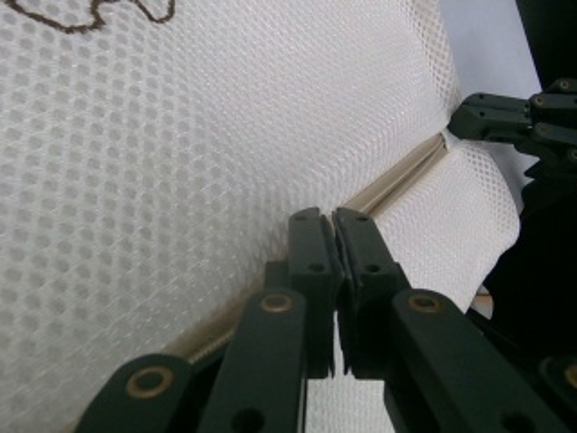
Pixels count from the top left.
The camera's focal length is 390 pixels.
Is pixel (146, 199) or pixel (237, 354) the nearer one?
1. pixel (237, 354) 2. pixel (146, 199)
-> 1
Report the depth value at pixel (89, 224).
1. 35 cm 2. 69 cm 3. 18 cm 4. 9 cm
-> 4
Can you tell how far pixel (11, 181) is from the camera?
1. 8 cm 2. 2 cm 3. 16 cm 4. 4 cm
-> 1
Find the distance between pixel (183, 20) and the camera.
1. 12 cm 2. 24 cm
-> 1
